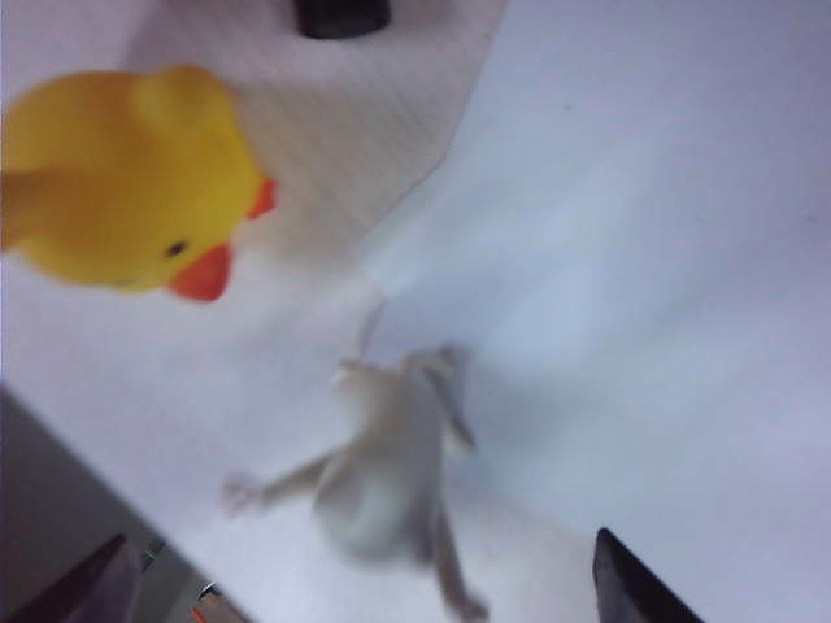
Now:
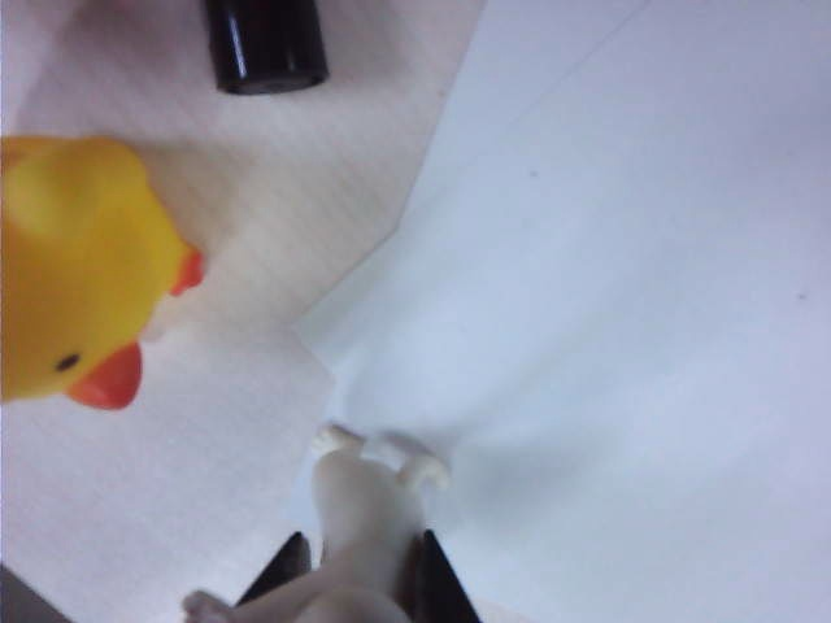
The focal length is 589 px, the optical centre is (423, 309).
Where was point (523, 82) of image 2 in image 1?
[559, 24]
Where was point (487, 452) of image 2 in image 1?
[521, 365]
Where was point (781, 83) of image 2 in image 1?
[792, 23]
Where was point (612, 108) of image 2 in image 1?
[639, 47]
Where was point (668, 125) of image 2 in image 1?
[689, 61]
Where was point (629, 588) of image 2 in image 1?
[650, 496]
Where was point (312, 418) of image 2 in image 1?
[366, 332]
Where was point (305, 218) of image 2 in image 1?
[364, 150]
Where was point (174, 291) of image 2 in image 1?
[251, 214]
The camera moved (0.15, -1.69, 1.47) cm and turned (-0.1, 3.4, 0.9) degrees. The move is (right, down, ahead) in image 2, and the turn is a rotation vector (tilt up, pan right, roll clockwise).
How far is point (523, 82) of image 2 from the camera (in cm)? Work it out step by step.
Match in image 1: (559, 24)
Lens distortion: small
With the camera's turn undone = (559, 24) rotated by (0.1, -3.4, -0.9) degrees = (518, 24)
Parallax in y = 24 - 82 = -58 px
Pixels from centre = 24 - 309 = -285 px
Depth = (focal length · move down - pixels from centre · move ahead) / parallax = (589 · (-1.69) - (-285) · 1.47) / (-58) = (-995.41 - (-418.95)) / (-58) = -576.46 / (-58) = 9.9 cm
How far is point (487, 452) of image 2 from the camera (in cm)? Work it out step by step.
Match in image 1: (521, 365)
Lens distortion: small
With the camera's turn undone = (521, 365) rotated by (0.1, -3.4, -0.9) degrees = (486, 362)
Parallax in y = 362 - 452 = -90 px
Pixels from centre = 362 - 309 = 53 px
Depth = (focal length · move down - pixels from centre · move ahead) / parallax = (589 · (-1.69) - 53 · 1.47) / (-90) = (-995.41 - 77.91) / (-90) = -1073.32 / (-90) = 11.9 cm
